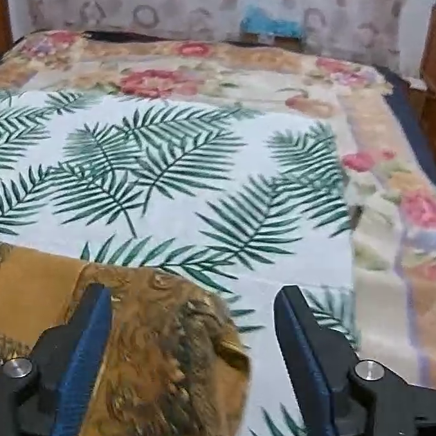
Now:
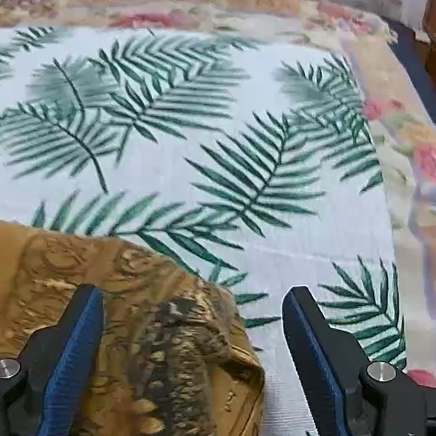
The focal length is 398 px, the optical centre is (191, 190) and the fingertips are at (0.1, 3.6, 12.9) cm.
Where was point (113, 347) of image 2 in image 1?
[149, 332]
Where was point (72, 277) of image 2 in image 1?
[118, 293]
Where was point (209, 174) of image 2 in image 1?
[213, 224]
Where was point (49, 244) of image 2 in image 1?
[99, 271]
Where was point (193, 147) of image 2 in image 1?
[201, 203]
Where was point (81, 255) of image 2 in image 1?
[124, 279]
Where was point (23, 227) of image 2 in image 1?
[75, 260]
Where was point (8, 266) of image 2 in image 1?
[68, 286]
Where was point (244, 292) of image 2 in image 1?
[236, 309]
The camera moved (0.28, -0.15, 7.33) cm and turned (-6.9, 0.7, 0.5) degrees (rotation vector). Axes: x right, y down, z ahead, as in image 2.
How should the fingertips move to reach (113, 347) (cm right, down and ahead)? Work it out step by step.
Match in image 1: (149, 332)
Lens distortion: large, but it has little effect on this depth
Without the rotation = (149, 332) rotated by (6.9, -0.7, -0.5) degrees = (147, 280)
Shift in y = 280 - 347 = -67 px
Pixels from centre = 280 - 190 = 90 px
Depth = (focal length * move down - pixels from centre * move ahead) / shift = (398 * (-0.15) - 90 * 7.33) / (-67) = (-59.7 - 659.7) / (-67) = -719.4 / (-67) = 10.7 cm
Right of the camera ≈ -2.2 cm
Down from the camera ≈ 4.5 cm
From the fingertips = (right, down, depth) - fingertips = (-2.2, 4.5, 10.7) - (0.1, 3.6, 12.9) = (-2.3, 0.9, -2.2) cm
Between the fingers? maybe
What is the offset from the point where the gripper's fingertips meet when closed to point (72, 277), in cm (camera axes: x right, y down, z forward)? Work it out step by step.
Match in image 1: (118, 293)
Lens distortion: small
Without the rotation = (118, 293) rotated by (6.9, -0.7, -0.5) degrees = (115, 244)
Shift in x = 115 - 72 = 43 px
Pixels from centre = 115 - 191 = -76 px
Depth = (focal length * move right - pixels from centre * move ahead) / shift = (398 * 0.28 - (-76) * 7.33) / 43 = (111.44 - (-557.08)) / 43 = 668.52 / 43 = 15.5 cm
Right of the camera ≈ -4.9 cm
Down from the camera ≈ 3.5 cm
From the fingertips = (right, down, depth) - fingertips = (-4.9, 3.5, 15.5) - (0.1, 3.6, 12.9) = (-5.0, -0.1, 2.6) cm
Between the fingers? no
